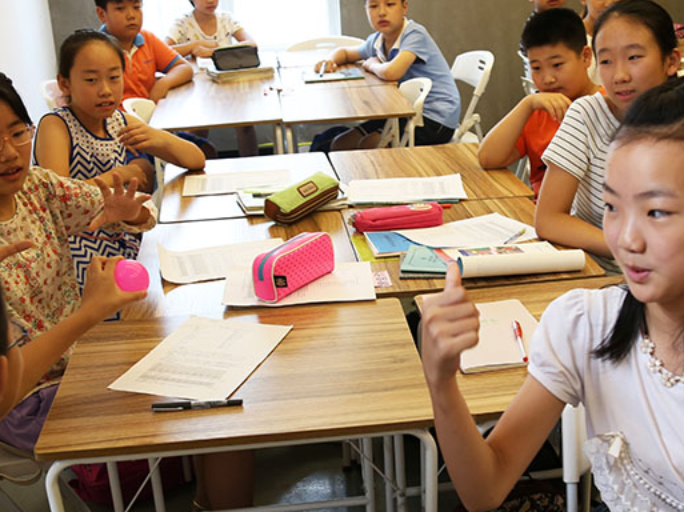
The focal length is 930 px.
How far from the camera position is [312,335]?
185cm

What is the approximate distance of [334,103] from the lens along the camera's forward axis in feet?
13.4

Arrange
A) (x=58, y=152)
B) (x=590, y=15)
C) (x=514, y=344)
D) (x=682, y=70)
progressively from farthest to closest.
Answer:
(x=590, y=15) > (x=682, y=70) > (x=58, y=152) > (x=514, y=344)

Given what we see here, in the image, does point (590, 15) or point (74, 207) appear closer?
point (74, 207)

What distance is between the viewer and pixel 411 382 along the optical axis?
1634 millimetres

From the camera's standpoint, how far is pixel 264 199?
8.80ft

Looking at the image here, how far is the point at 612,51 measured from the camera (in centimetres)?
231

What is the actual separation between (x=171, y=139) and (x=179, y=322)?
1193mm

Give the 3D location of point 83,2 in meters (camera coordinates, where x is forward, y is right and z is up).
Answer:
(6.34, -1.72, 1.69)

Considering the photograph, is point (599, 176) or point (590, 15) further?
point (590, 15)

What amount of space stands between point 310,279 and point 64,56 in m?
1.26

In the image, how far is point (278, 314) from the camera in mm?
1963

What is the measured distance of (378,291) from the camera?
6.71ft

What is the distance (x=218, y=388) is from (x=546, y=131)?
5.51ft

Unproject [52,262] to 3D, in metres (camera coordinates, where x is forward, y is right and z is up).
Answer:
(2.30, -0.70, -0.02)

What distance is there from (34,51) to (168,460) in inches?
152

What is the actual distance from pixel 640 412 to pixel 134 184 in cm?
147

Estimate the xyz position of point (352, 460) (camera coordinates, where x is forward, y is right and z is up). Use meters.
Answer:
(2.73, 0.03, -0.60)

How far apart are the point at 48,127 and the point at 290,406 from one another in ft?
5.29

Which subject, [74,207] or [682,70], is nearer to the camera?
[74,207]

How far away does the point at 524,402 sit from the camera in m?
1.36

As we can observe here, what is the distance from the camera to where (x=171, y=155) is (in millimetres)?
3039

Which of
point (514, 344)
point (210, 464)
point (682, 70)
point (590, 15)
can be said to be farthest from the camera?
point (590, 15)
